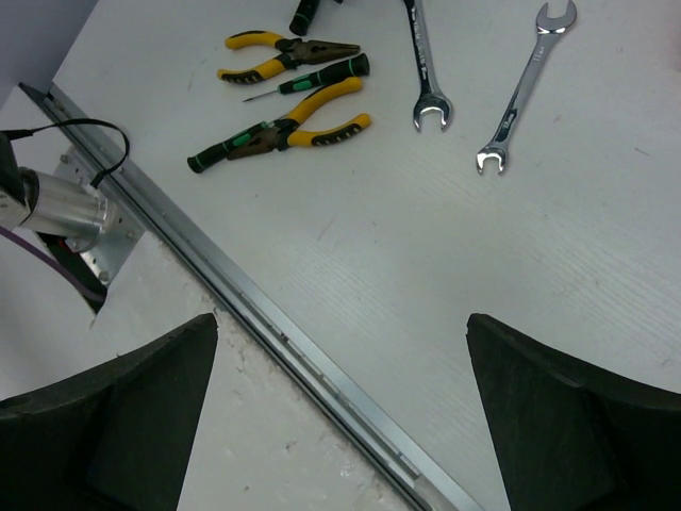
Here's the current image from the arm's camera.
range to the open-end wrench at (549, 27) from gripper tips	32.1 centimeters
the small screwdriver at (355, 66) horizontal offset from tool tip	1.4 centimeters to the right
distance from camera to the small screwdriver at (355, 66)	38.5 centimeters
